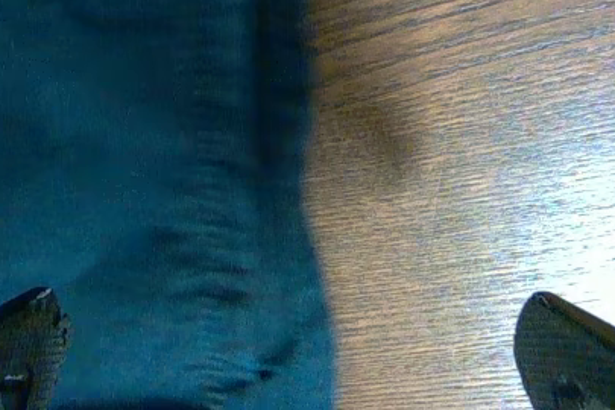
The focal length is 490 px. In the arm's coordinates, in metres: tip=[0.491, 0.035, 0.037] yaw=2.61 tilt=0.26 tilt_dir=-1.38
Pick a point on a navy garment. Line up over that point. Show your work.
Navy garment: pixel (59, 55)
Going straight down, the gripper lands at: (317, 225)
Error right in the image: about -0.073 m
Error up in the image: about 0.045 m
Image right, in the arm's axes = (cos(yaw), sin(yaw)) = (cos(2.61), sin(2.61)) = (-0.862, 0.507)
Image up, in the arm's axes = (-sin(yaw), cos(yaw)) = (-0.507, -0.862)
Move = error right * image right + error up * image up = -0.073 * (-0.862, 0.507) + 0.045 * (-0.507, -0.862) = (0.040, -0.076) m
Target = tip + move = (0.491, 0.035) + (0.040, -0.076) = (0.531, -0.041) m
Distance to move = sqrt(0.040^2 + (-0.076)^2) = 0.086 m
Lined up before moving (within 0.02 m)? 0.086 >= 0.02, so no
